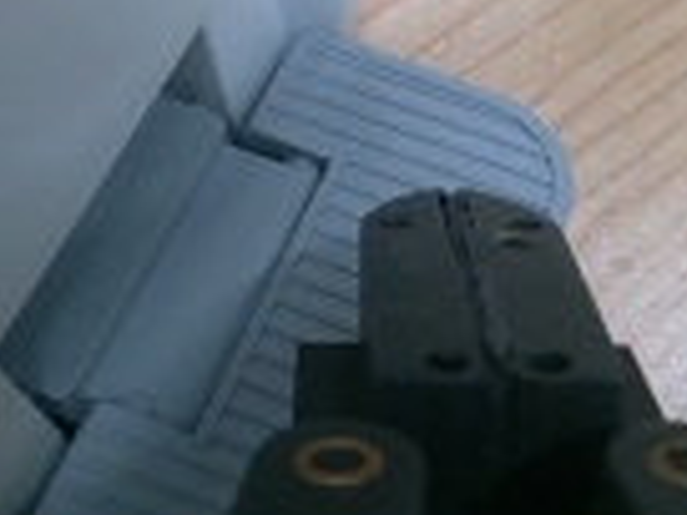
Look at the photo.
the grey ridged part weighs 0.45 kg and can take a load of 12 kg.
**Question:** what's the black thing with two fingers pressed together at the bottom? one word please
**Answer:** gripper

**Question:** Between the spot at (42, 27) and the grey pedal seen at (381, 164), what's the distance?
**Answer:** Approx. 0.053 m

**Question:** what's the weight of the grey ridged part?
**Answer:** 0.45 kg

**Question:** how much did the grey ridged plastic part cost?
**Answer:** i can't tell its price from the photo.

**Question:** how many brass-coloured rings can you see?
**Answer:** there are two brass-coloured rings, one of them partly cut off.

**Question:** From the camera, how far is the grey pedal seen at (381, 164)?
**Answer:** Approx. 0.127 m

